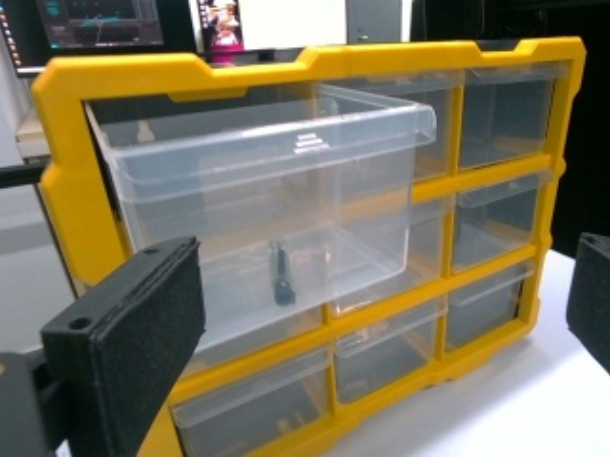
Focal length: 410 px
- nearer item, the point at (405, 353) vs the yellow drawer box at (69, 172): the yellow drawer box at (69, 172)
- nearer item, the point at (86, 63) vs the point at (588, 124): the point at (86, 63)
- nearer item, the point at (475, 256) vs the point at (353, 174): the point at (353, 174)
- nearer item, the point at (508, 292) vs the point at (427, 218): the point at (427, 218)
- the point at (508, 292) / the yellow drawer box at (69, 172) distance: 40.1 centimetres
